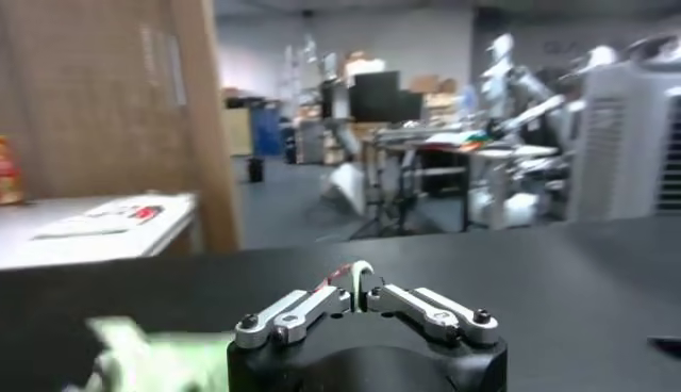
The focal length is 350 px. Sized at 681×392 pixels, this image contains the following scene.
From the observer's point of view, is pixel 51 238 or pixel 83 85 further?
pixel 83 85

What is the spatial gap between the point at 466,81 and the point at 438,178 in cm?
422.7

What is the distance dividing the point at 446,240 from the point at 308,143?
19.660 ft

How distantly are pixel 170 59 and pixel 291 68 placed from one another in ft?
19.920

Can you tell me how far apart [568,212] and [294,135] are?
19.314 feet

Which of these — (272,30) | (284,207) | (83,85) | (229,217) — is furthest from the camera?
(272,30)

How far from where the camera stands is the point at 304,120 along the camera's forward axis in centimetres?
640.6

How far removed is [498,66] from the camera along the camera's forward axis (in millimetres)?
2696

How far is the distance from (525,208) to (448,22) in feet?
18.689

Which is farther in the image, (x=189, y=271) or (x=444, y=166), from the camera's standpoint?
(x=444, y=166)

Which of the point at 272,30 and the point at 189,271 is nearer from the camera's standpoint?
the point at 189,271

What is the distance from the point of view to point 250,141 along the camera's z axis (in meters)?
7.271

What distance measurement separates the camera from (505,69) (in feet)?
8.816

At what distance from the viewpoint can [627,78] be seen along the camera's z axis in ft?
3.785

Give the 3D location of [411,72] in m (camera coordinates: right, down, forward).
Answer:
(1.464, -2.590, 7.281)

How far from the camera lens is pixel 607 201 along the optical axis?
1287 mm

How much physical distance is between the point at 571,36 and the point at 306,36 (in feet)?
17.241

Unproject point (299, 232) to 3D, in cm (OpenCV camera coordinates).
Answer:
(-36.4, 30.9, 307.4)

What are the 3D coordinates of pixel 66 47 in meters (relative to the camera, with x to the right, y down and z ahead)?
(-0.935, -0.510, 1.180)

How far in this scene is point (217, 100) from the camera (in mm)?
968

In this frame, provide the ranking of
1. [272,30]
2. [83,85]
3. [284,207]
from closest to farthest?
[83,85], [284,207], [272,30]

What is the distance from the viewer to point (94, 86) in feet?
4.037

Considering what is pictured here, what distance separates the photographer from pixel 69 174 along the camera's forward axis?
50.07 inches
